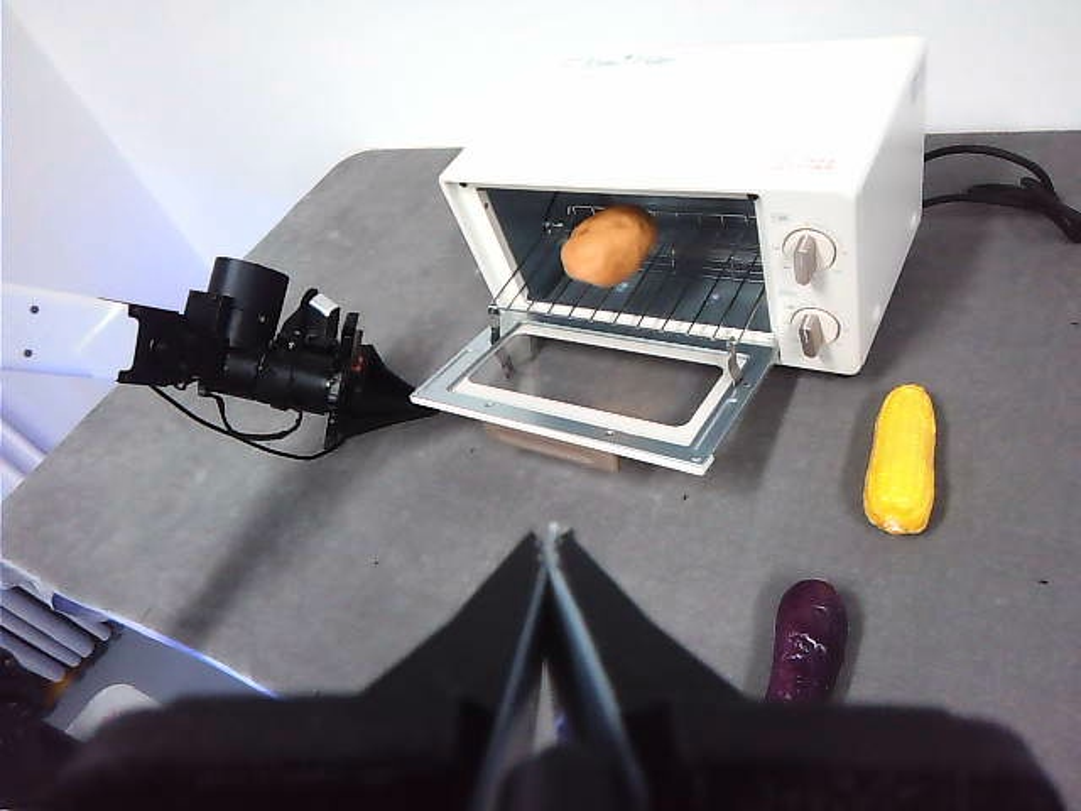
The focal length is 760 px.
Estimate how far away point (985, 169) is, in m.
0.778
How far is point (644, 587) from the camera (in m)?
0.579
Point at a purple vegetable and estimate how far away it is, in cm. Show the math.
Location: (813, 620)
Endpoints: (775, 637), (844, 647)
Span in the image = sqrt((844 - 775)**2 + (647 - 637)**2) = 70 px
Real span ~ 4.2 cm
Distance from the camera = focal length * real span / span in the image = 760 * 4.2 / 70 = 45.6 cm
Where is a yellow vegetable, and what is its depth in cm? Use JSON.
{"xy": [899, 489], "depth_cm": 52.8}
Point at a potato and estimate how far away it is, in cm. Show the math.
Location: (610, 244)
Endpoints: (577, 278), (645, 210)
Span in the image = sqrt((645 - 577)**2 + (278 - 210)**2) = 96 px
Real span ~ 8.4 cm
Distance from the camera = focal length * real span / span in the image = 760 * 8.4 / 96 = 66.5 cm
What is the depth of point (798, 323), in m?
0.600
